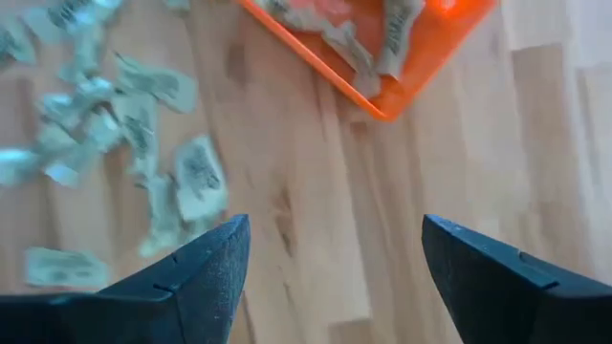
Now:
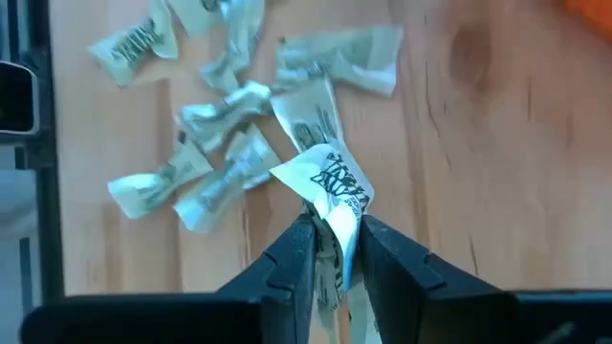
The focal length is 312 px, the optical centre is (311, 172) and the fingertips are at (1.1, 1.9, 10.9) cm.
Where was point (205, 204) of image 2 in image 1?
[70, 165]
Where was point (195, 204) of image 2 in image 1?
[63, 167]
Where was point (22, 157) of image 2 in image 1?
out of view
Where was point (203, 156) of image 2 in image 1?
[65, 131]
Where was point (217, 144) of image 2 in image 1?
[76, 122]
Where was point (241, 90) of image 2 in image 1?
[89, 84]
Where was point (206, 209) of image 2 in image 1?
[72, 169]
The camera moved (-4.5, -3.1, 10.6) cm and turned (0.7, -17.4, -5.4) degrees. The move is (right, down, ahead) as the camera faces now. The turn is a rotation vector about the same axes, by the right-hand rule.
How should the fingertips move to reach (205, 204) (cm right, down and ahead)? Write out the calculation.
Same point in image 1: (70, 165)
Lens distortion: small
With the camera's turn undone = (70, 165) rotated by (-0.7, 17.4, 5.4) degrees = (197, 155)
Disparity in y = 155 - 204 = -49 px
Pixels from centre = 155 - 172 = -17 px
Depth = (focal length × move down - pixels from centre × move ahead) / disparity = (312 × (-3.1) - (-17) × 10.6) / (-49) = (-967.2 - (-180.2)) / (-49) = -787 / (-49) = 16.1 cm
Right of the camera = (x - centre x) × depth / focal length = (205 - 311) × 16.1 / 312 = -5.5 cm
Down from the camera = (y - centre y) × depth / focal length = (204 - 172) × 16.1 / 312 = 1.7 cm
Offset = (right, down, depth) - fingertips = (-5.5, 1.7, 16.1) - (1.1, 1.9, 10.9) = (-6.6, -0.2, 5.2) cm
Is that point where the fingertips would close? no
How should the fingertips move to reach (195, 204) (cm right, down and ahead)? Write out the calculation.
Same point in image 1: (63, 167)
Lens distortion: small
With the camera's turn undone = (63, 167) rotated by (-0.7, 17.4, 5.4) degrees = (192, 156)
Disparity in y = 156 - 204 = -48 px
Pixels from centre = 156 - 172 = -16 px
Depth = (focal length × move down - pixels from centre × move ahead) / disparity = (312 × (-3.1) - (-16) × 10.6) / (-48) = (-967.2 - (-169.6)) / (-48) = -797.6 / (-48) = 16.6 cm
Right of the camera = (x - centre x) × depth / focal length = (195 - 311) × 16.6 / 312 = -6.2 cm
Down from the camera = (y - centre y) × depth / focal length = (204 - 172) × 16.6 / 312 = 1.7 cm
Offset = (right, down, depth) - fingertips = (-6.2, 1.7, 16.6) - (1.1, 1.9, 10.9) = (-7.3, -0.2, 5.7) cm
Is that point where the fingertips would close? no
